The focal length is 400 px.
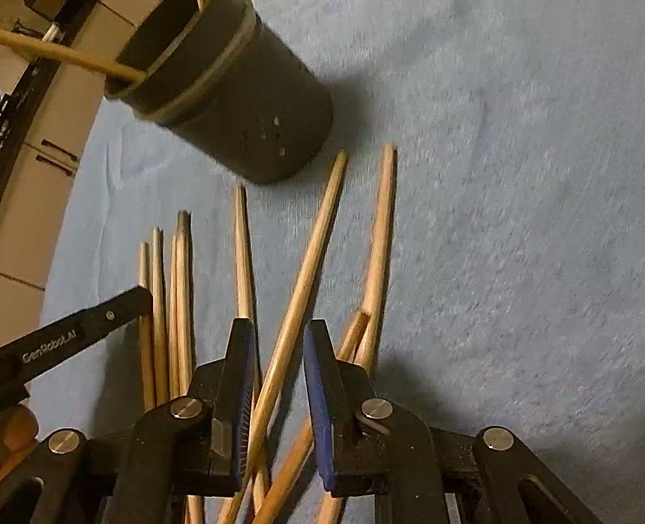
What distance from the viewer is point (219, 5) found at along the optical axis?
13.5 centimetres

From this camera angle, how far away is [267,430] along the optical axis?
171 millimetres

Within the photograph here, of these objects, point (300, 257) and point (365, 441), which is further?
point (300, 257)

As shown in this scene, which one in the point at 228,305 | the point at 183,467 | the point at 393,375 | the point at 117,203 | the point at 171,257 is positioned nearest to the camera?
the point at 183,467

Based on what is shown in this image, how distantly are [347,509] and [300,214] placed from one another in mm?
142

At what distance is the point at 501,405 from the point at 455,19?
19.1 cm

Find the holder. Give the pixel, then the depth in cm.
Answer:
[230,91], 16.0 cm

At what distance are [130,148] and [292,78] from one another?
254 millimetres

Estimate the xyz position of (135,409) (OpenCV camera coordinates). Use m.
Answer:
(-0.118, 0.100, 0.228)

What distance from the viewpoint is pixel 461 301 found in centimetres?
14.5

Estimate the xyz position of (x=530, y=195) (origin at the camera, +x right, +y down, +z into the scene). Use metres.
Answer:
(0.082, -0.024, 0.140)

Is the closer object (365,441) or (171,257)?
(365,441)

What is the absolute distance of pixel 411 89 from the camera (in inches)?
7.37

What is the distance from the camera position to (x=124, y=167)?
35.3 centimetres

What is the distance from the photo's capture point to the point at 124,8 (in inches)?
47.24

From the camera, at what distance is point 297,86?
0.608 ft

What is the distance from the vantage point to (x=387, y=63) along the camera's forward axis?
0.659ft

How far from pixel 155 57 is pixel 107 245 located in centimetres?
19.8
